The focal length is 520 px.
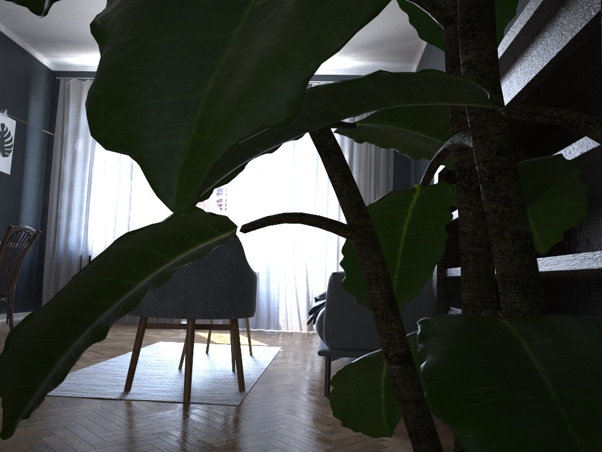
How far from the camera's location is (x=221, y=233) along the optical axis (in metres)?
0.31

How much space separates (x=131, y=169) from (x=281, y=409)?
14.4ft

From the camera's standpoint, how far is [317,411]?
7.13ft

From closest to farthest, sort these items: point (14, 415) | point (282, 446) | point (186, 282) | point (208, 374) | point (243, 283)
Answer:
point (14, 415) < point (282, 446) < point (186, 282) < point (243, 283) < point (208, 374)

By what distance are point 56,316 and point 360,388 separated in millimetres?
269

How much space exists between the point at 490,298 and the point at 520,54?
1246mm

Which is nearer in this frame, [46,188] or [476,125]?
[476,125]

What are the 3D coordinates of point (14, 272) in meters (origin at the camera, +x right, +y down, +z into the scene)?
(-1.82, 0.24, 3.32)

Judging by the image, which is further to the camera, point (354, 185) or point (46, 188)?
point (46, 188)

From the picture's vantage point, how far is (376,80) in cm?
21

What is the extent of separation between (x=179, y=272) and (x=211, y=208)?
4.01 metres

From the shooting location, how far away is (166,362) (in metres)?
3.24

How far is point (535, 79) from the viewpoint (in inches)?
49.0

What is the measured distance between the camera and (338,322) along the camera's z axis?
2.45 metres

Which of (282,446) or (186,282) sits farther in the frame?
(186,282)

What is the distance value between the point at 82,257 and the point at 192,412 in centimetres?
430

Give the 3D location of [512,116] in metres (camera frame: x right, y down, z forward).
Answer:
(0.09, -0.05, 0.22)

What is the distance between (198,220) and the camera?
0.29m

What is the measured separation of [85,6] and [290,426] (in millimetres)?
4499

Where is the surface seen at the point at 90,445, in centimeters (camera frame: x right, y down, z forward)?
(-66, 66, 164)

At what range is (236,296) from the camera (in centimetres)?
240

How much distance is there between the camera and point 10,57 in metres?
5.46

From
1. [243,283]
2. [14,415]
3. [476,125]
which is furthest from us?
[243,283]
